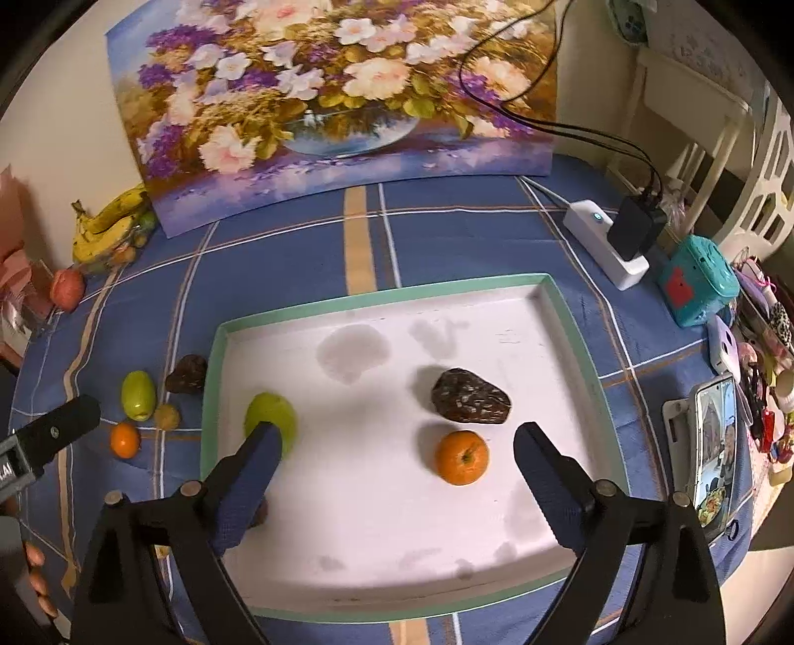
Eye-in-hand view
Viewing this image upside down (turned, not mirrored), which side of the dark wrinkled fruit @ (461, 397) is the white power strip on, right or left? left
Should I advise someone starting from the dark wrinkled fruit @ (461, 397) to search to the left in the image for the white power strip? no
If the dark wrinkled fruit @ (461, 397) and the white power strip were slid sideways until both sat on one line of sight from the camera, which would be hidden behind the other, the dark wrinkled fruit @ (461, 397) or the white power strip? the white power strip
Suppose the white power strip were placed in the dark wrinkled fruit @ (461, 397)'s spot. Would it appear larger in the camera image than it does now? yes
